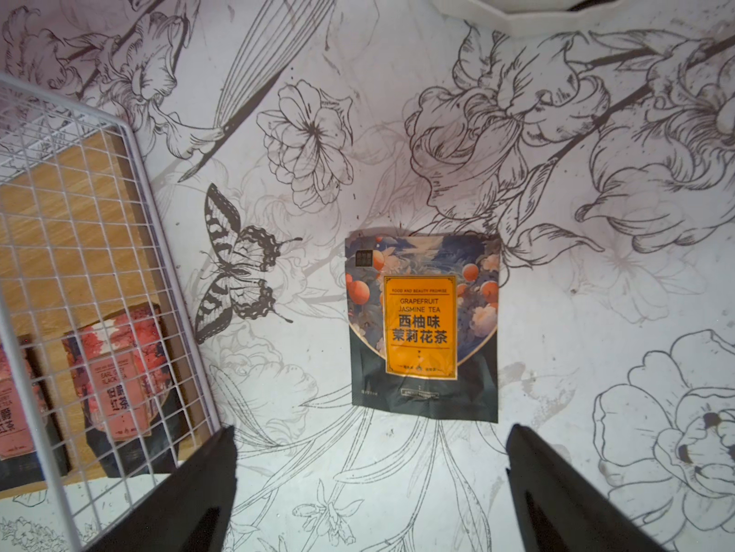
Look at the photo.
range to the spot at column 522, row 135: 147 millimetres
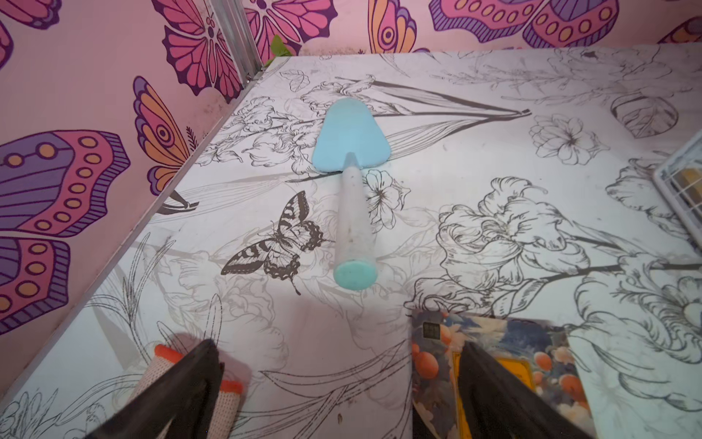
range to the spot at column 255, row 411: 134 millimetres
